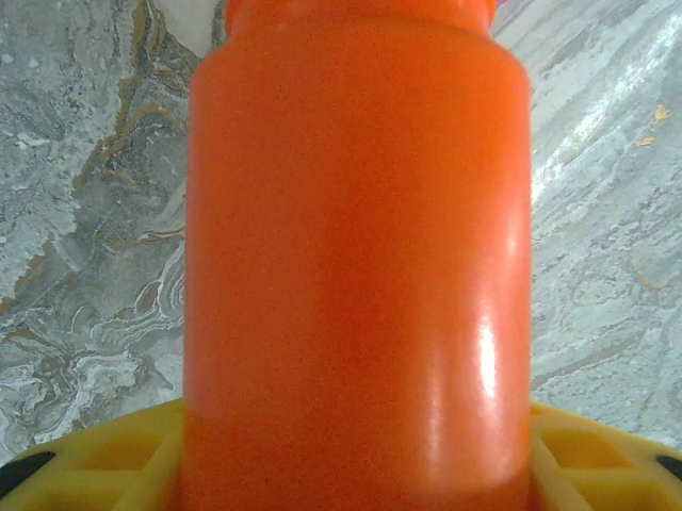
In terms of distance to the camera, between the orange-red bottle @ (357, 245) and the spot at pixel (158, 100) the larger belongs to the spot at pixel (158, 100).
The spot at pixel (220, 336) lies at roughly 62 millimetres from the camera.
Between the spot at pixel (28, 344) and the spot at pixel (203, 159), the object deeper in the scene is the spot at pixel (28, 344).
